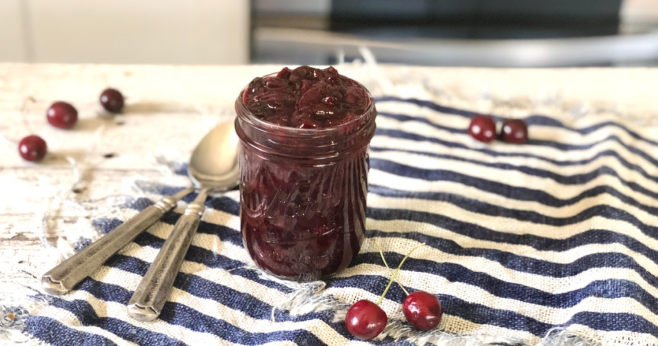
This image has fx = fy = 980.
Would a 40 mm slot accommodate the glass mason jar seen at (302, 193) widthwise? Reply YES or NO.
NO
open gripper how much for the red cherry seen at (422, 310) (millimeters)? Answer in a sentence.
The physical width of the red cherry seen at (422, 310) comes out to 21 mm.
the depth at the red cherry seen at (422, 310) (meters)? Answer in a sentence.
The z-distance from the camera to the red cherry seen at (422, 310) is 0.494 m.
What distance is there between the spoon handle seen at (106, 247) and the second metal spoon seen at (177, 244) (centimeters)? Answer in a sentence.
From the spoon handle seen at (106, 247) to the second metal spoon seen at (177, 244) it is 3.9 cm.
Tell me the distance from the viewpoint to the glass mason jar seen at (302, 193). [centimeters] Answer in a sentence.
Relative to the camera, the glass mason jar seen at (302, 193) sits at a depth of 50.0 cm.
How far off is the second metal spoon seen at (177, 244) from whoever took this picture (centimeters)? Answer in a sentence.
From the viewpoint of this photo, the second metal spoon seen at (177, 244) is 54.3 cm away.
